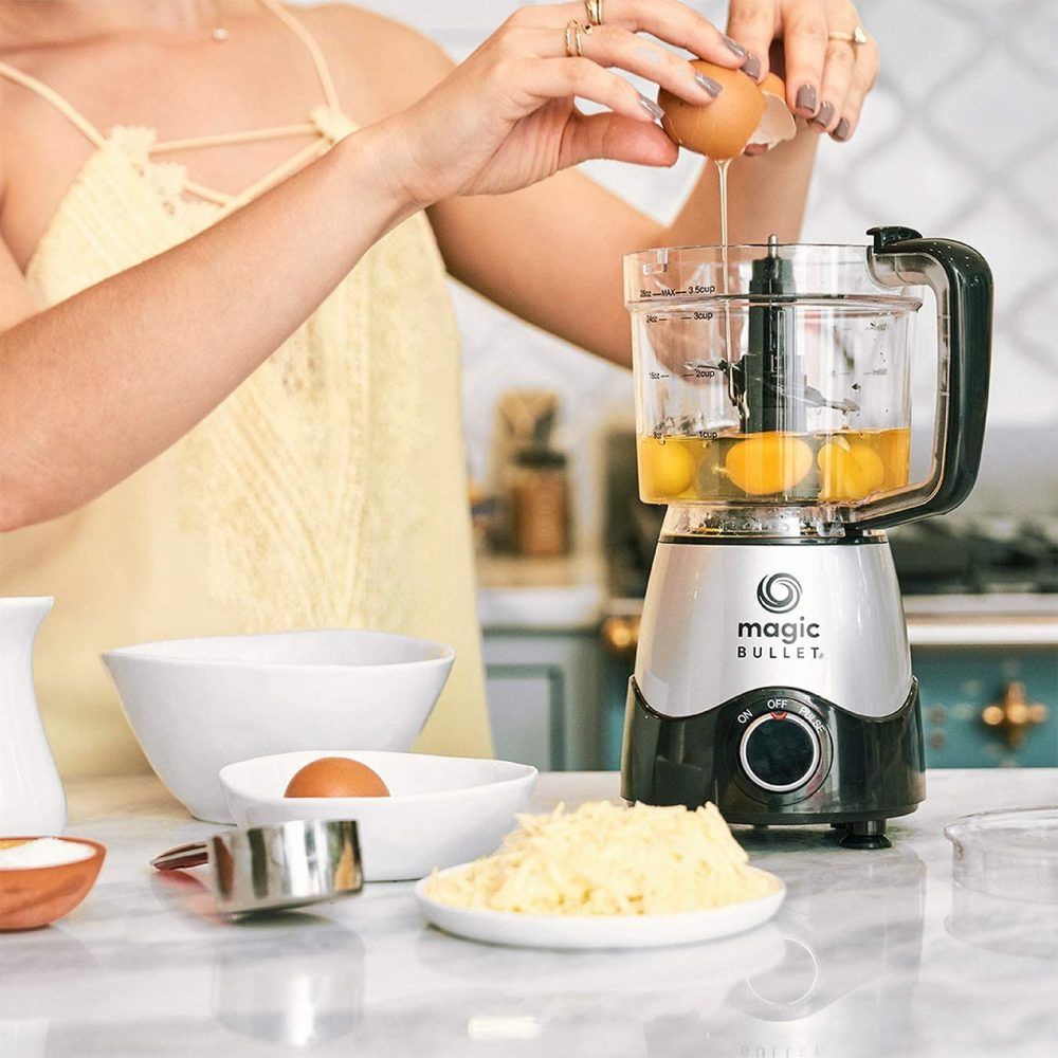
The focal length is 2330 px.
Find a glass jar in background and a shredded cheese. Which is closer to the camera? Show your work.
Glass jar in background: at (540, 504), depth ≈ 262.8 cm
Shredded cheese: at (610, 864), depth ≈ 85.2 cm
Compare the depths: 85.2 < 262.8
Closer: shredded cheese
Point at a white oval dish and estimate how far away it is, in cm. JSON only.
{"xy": [596, 925], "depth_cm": 83.7}
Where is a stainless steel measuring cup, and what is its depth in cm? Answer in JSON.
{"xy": [275, 863], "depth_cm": 86.9}
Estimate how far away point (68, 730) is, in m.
1.372
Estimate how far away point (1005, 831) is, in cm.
96.5
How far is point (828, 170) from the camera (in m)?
2.556
